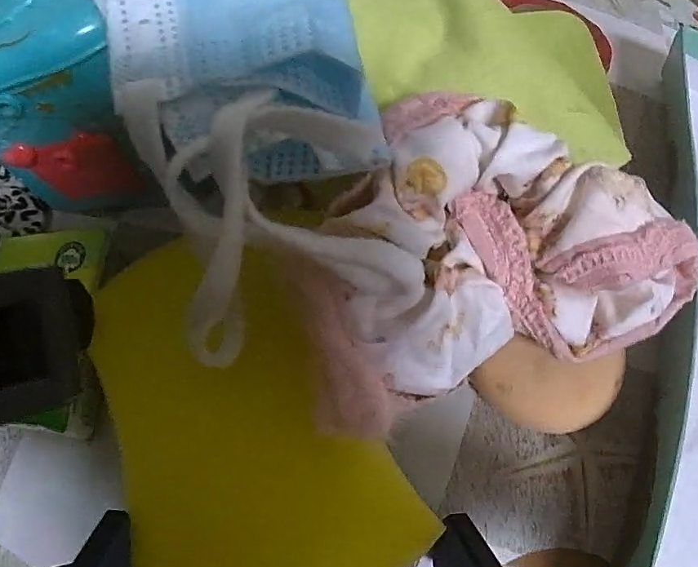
### How far is the flat yellow cloth at (248, 462) from where the picture was taken? Measure in inches. If something is missing from the image, reply skip.
3.9 inches

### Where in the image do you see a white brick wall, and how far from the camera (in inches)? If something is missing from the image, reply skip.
skip

### At what distance from the camera does the pink-trimmed white cloth at (534, 233) appear? Measure in inches. If something is missing from the image, reply skip.
4.0 inches

### Let me know how far beyond the point at (415, 121) the lime-green cloth at (469, 29) sits along the viewing direction. Measure in inches. If something is missing from the image, reply skip.
1.0 inches

